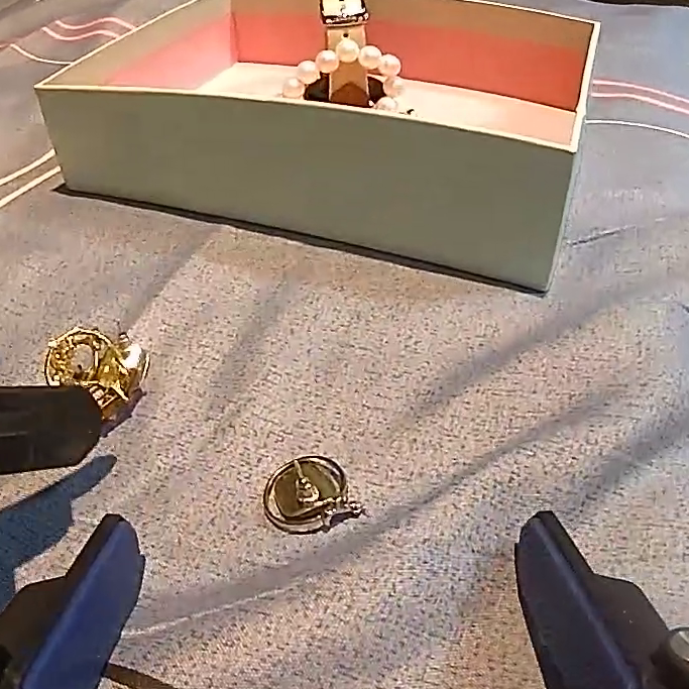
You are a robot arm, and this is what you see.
A grasp on the small round gold pendant requires a jaw opening of about 20 millimeters.
The small round gold pendant lies at roughly 134 millimeters from the camera.
